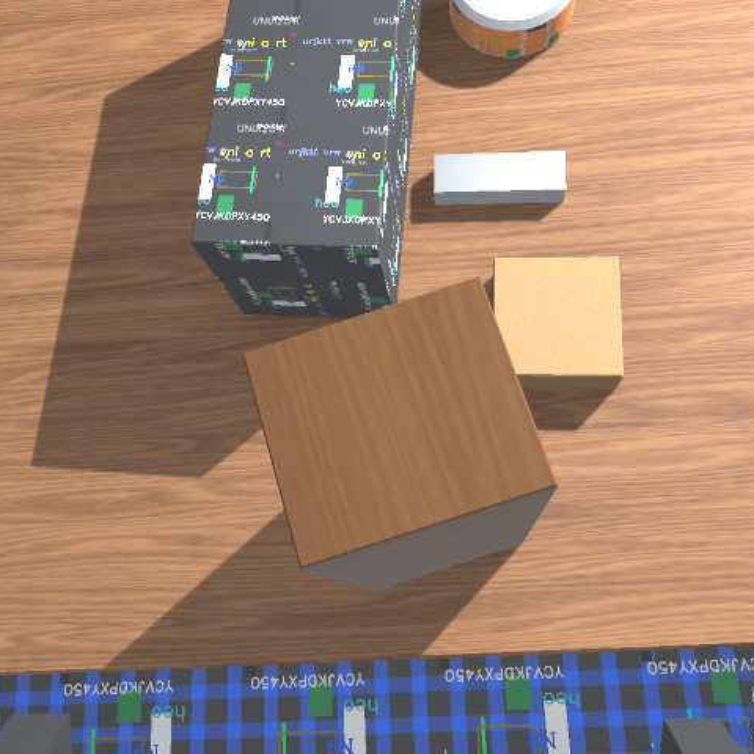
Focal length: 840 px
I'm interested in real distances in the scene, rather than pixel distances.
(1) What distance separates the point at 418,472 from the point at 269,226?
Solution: 0.201m
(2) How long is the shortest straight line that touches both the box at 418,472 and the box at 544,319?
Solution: 0.020m
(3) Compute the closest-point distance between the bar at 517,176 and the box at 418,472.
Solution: 0.141m
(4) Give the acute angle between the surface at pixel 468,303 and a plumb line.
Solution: 90 deg
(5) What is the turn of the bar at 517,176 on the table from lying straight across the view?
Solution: 2 deg
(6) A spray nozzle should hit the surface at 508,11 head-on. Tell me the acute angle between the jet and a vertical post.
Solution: 0 deg
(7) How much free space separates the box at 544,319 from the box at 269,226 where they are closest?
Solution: 0.059m
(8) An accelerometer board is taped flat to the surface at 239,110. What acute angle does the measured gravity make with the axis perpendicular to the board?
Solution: 0 deg
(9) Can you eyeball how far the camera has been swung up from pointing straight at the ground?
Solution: 17 deg
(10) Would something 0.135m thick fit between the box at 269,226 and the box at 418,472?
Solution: no
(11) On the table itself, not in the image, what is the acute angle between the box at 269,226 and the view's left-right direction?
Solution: 85 deg
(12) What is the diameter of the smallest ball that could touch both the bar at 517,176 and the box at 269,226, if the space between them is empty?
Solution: 0.018m
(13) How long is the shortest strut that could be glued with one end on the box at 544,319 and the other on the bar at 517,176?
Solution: 0.050m
